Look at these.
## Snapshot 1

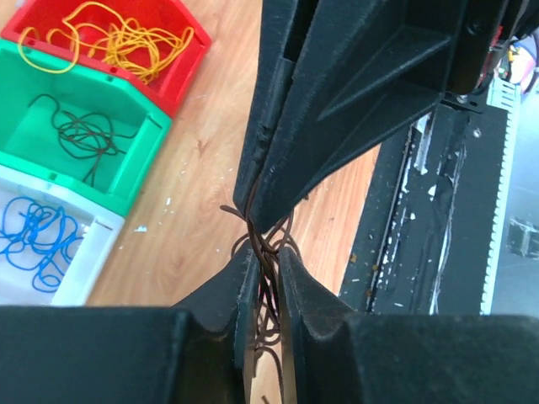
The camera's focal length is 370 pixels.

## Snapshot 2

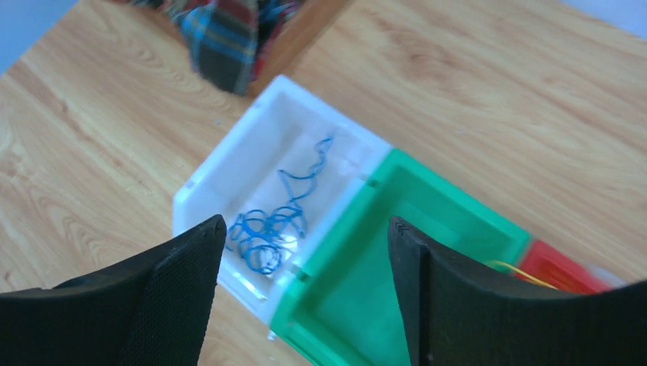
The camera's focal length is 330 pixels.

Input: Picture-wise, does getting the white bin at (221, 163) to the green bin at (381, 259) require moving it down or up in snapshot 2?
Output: Down
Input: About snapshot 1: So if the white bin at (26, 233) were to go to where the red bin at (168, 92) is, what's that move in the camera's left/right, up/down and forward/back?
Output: Right: 6 in / up: 6 in / forward: 1 in
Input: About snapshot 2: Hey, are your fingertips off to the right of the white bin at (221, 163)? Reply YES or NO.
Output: YES
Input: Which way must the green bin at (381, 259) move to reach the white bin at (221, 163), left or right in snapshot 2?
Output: Left
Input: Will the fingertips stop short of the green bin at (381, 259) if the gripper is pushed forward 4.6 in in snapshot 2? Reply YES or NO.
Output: NO
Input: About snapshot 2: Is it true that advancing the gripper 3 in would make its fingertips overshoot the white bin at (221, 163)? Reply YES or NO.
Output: NO
